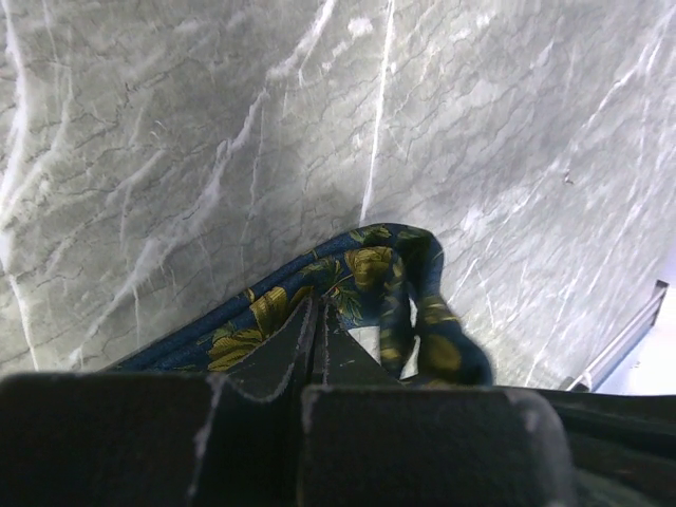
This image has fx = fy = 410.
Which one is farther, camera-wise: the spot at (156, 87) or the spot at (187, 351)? the spot at (187, 351)
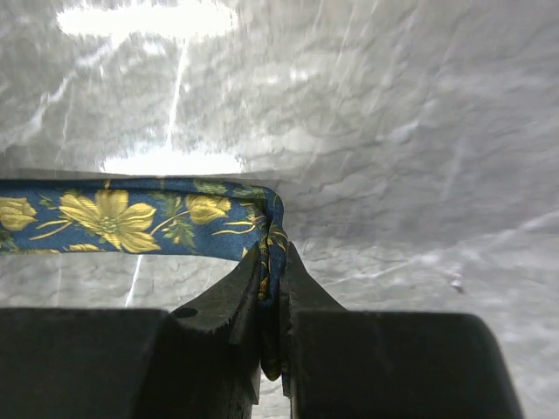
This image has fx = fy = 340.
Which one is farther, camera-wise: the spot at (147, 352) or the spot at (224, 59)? the spot at (224, 59)
